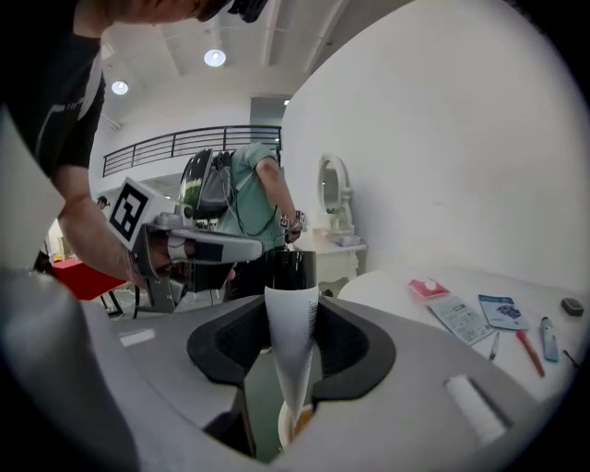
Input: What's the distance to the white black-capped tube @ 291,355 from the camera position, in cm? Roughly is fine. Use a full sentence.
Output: In this image, the depth of the white black-capped tube @ 291,355 is roughly 8 cm.
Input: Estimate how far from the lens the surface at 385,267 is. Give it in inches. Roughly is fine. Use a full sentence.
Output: The surface at 385,267 has a depth from the camera of 30 in.
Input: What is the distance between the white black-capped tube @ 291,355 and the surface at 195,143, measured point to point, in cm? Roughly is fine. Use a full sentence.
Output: The 3D distance between the white black-capped tube @ 291,355 and the surface at 195,143 comes to 461 cm.
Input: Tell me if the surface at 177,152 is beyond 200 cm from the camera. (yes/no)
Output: yes
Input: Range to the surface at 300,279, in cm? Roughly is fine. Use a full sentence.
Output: The distance from the camera to the surface at 300,279 is 8 cm.
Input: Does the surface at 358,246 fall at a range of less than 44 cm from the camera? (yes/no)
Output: no
